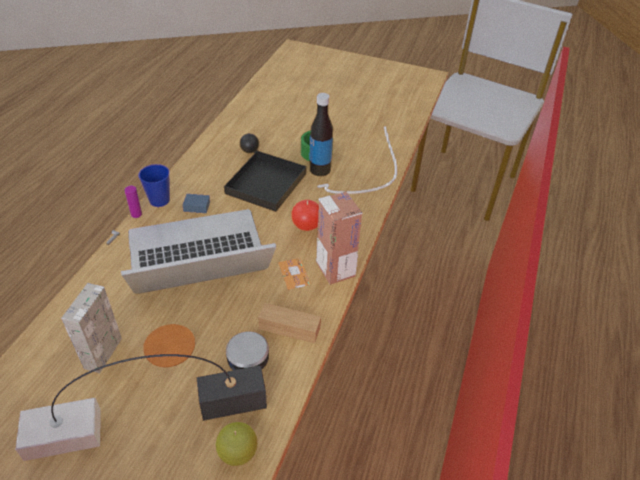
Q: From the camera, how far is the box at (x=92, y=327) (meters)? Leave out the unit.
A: 1.10
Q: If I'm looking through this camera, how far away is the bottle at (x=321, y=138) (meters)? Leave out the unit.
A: 1.53
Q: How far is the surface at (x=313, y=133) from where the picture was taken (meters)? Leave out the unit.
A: 1.53
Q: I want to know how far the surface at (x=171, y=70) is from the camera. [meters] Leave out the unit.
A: 3.67
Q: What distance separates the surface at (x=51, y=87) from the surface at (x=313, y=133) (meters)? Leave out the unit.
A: 2.58
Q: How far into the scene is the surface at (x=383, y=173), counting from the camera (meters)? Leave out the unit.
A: 1.64
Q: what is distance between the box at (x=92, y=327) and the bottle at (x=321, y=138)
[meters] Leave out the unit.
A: 0.74
